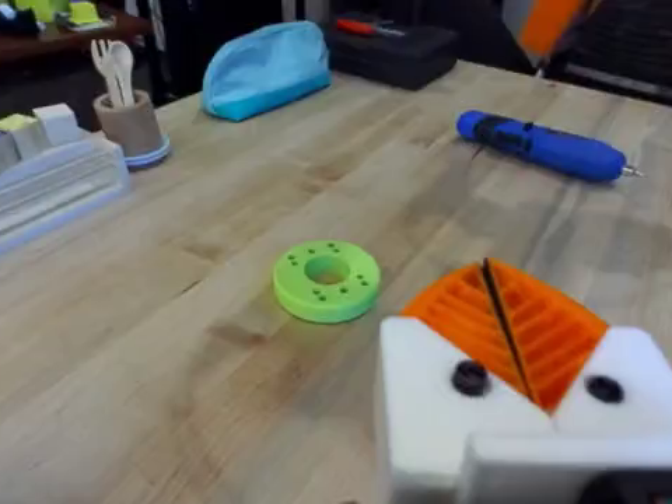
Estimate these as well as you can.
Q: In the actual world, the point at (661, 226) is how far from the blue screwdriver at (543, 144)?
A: Around 156 mm.
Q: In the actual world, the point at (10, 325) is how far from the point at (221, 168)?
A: Around 274 mm.
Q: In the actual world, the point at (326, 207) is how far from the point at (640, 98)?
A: Around 1450 mm.
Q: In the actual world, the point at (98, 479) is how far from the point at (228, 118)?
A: Around 503 mm.
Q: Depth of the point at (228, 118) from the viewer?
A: Around 692 mm.
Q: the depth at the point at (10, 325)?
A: Around 392 mm.
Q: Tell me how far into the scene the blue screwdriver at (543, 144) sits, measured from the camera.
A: Around 593 mm.
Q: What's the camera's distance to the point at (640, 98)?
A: Around 1541 mm.
